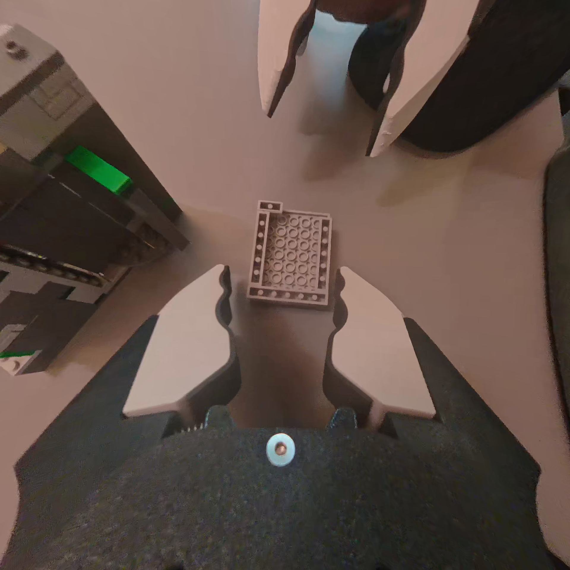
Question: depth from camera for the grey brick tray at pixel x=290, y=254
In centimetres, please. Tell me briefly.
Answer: Approximately 15.0 centimeters.

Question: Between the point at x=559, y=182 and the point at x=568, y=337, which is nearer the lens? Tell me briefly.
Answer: The point at x=568, y=337, it seems.

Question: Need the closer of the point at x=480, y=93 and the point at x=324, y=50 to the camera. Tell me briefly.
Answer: It looks like the point at x=480, y=93 is nearer.

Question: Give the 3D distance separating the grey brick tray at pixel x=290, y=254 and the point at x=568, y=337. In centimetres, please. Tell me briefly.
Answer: My estimate is 17.4 centimeters.

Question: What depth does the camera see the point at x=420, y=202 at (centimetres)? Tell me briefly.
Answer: I'd estimate 17.3 centimeters.

